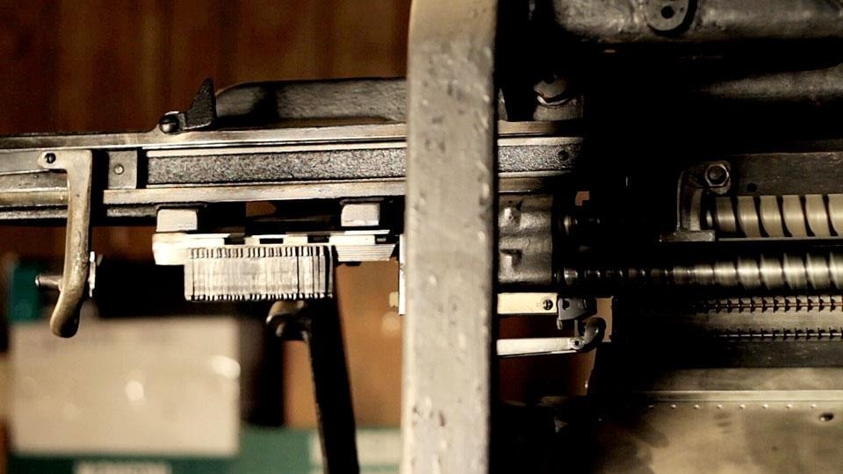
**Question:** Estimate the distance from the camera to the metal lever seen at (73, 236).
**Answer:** about 96.6 centimetres

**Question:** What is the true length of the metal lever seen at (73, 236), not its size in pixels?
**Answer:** about 11.0 centimetres

